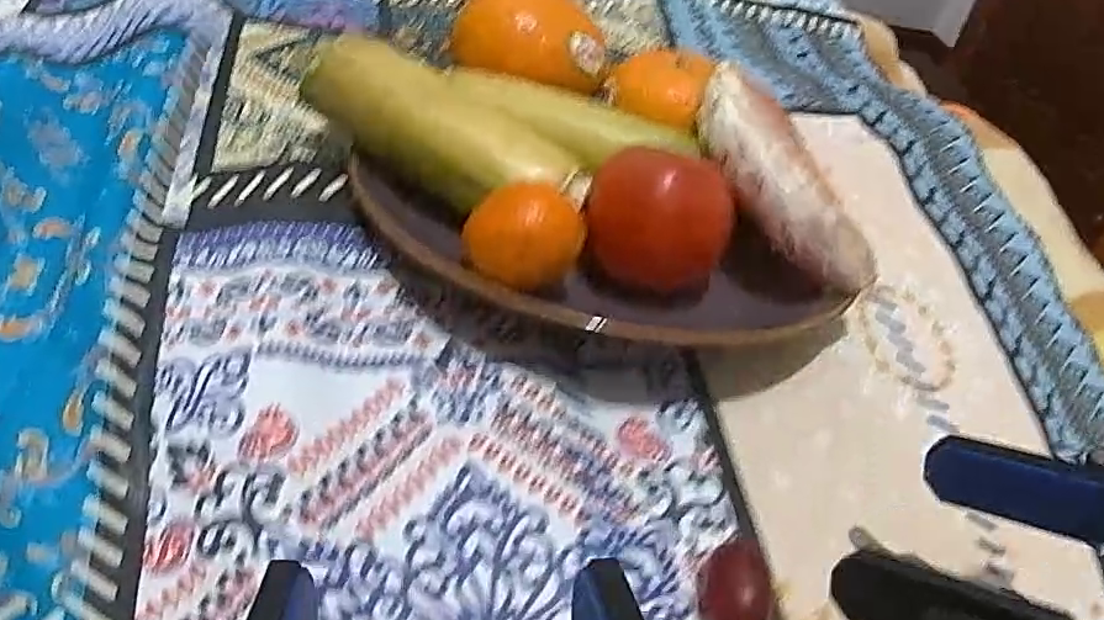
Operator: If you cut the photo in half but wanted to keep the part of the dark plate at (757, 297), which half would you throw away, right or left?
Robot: left
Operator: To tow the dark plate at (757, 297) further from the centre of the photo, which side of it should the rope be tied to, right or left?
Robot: right
